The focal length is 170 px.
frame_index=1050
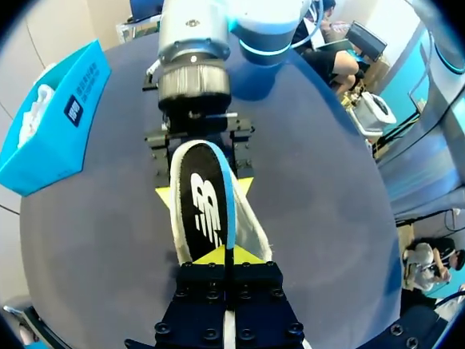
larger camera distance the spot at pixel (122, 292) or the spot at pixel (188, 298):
spot at pixel (122, 292)
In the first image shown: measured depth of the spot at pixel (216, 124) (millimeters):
185
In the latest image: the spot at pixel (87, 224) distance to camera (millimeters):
199
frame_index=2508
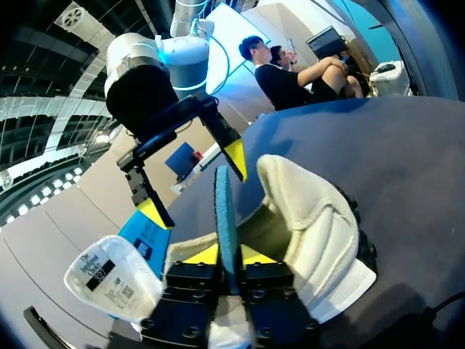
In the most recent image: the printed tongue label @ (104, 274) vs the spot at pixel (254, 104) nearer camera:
printed tongue label @ (104, 274)
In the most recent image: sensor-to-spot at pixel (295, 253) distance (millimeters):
71
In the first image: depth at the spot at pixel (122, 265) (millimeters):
186
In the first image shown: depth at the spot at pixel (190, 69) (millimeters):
113
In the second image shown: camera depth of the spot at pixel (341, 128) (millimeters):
265
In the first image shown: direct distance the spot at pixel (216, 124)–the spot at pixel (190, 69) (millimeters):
78
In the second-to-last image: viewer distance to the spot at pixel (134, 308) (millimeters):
160
